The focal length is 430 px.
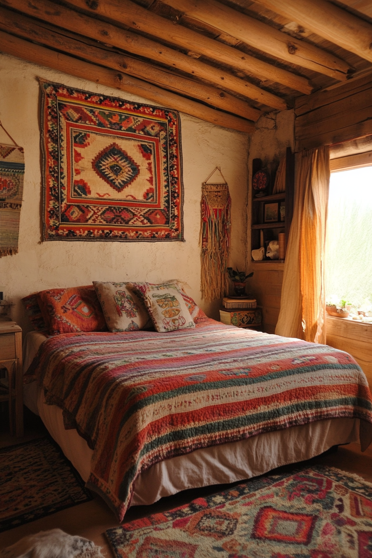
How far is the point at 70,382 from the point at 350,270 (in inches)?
91.6

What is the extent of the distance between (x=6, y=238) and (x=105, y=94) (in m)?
1.44

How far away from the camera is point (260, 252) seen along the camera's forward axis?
13.5ft

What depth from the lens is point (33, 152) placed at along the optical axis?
10.8 feet

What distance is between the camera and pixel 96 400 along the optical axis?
2.00m

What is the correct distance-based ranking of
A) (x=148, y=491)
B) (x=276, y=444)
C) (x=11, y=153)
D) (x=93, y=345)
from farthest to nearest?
(x=11, y=153) → (x=93, y=345) → (x=276, y=444) → (x=148, y=491)

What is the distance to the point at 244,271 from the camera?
4.37m

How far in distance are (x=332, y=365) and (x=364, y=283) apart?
3.98 ft

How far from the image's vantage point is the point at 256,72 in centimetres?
331

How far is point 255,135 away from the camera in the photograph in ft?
14.1

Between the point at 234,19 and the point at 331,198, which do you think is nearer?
the point at 234,19

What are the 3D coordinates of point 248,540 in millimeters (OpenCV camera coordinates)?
(244, 1027, 1702)

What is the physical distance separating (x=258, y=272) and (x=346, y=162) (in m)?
1.32

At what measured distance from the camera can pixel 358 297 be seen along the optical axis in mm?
3385

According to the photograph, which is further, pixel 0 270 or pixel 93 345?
pixel 0 270

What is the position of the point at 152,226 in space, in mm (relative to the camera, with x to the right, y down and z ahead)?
(-298, -462, 3809)

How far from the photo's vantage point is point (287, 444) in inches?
86.0

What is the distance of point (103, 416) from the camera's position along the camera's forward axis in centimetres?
191

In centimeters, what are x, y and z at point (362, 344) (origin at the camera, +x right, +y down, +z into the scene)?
(130, 48, 319)

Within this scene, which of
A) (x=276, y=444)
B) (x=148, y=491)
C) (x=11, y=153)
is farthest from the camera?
(x=11, y=153)

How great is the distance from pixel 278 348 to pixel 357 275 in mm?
1244

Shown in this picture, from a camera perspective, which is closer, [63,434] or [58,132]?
[63,434]

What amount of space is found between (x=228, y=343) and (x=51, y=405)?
111 centimetres
